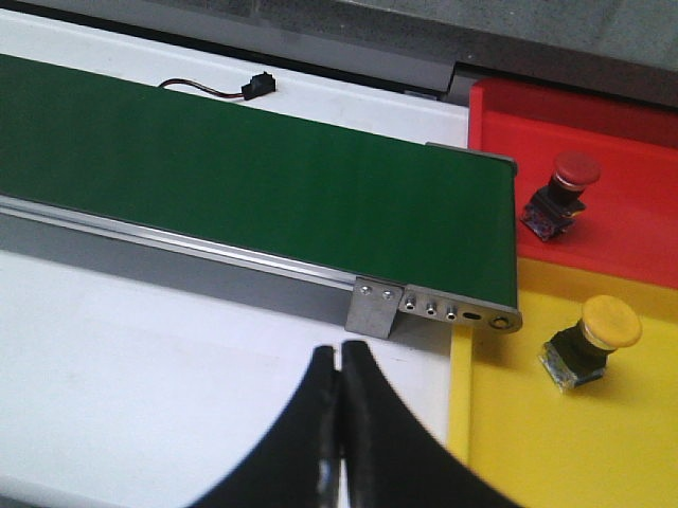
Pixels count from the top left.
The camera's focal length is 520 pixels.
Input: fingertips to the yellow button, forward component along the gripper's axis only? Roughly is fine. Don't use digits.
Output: twenty centimetres
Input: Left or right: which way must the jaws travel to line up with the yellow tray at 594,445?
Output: right
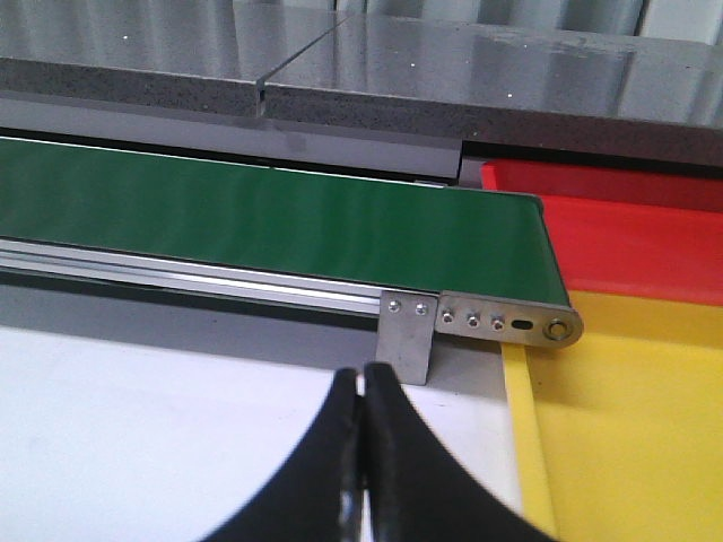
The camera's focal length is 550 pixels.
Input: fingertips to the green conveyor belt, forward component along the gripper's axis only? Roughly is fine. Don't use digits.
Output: twenty-seven centimetres
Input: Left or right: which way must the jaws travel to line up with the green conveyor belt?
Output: left
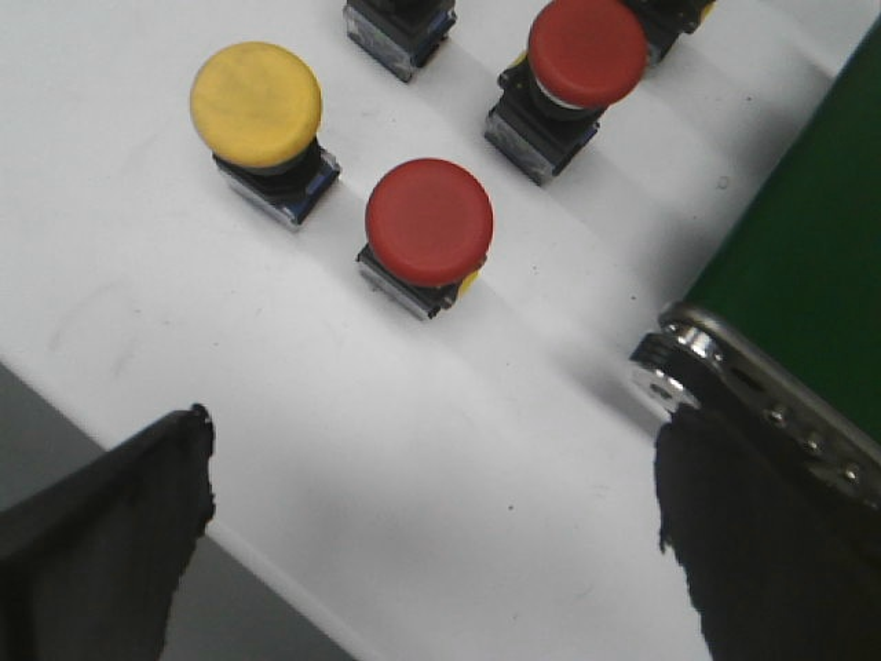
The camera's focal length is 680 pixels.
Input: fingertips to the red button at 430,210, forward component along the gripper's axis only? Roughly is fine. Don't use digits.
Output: ten centimetres
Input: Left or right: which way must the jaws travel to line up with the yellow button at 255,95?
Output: left
